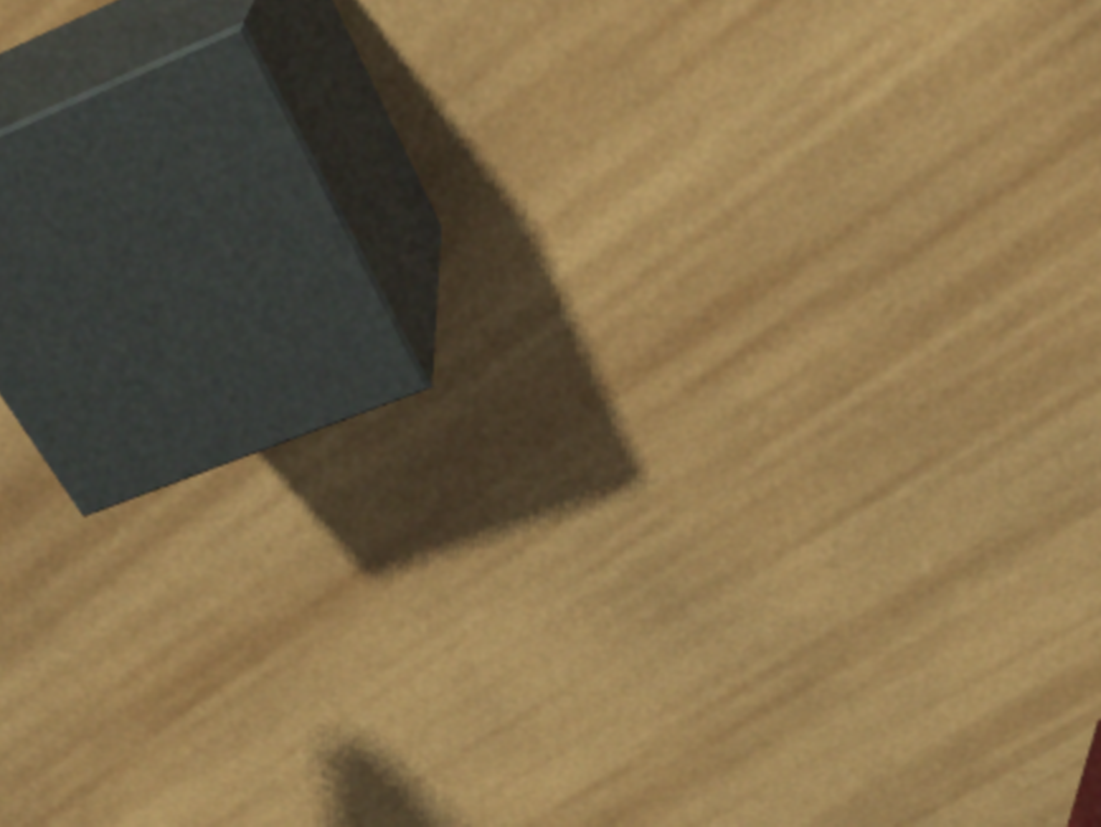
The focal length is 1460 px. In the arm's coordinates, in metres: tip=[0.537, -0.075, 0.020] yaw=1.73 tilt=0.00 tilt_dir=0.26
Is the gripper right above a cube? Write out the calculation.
Cube: at (176, 227)
Going straight down, the gripper lands at: (380, 328)
Error right in the picture ≈ -0.013 m
Error up in the picture ≈ 0.025 m
Picture right, in the arm's axes = (cos(yaw), sin(yaw)) = (cos(1.73), sin(1.73)) = (-0.159, 0.987)
Picture up, in the arm's axes = (-sin(yaw), cos(yaw)) = (-0.987, -0.159)
Move = error right · picture right + error up · picture up = -0.013 · (-0.159, 0.987) + 0.025 · (-0.987, -0.159) = (-0.023, -0.017) m
Goal = tip + move = (0.537, -0.075) + (-0.023, -0.017) = (0.514, -0.092) m
Length of the move = √((-0.023)² + (-0.017)²) = 0.029 m
Lined up (within 0.02 m)? 0.029 ≥ 0.02, so no
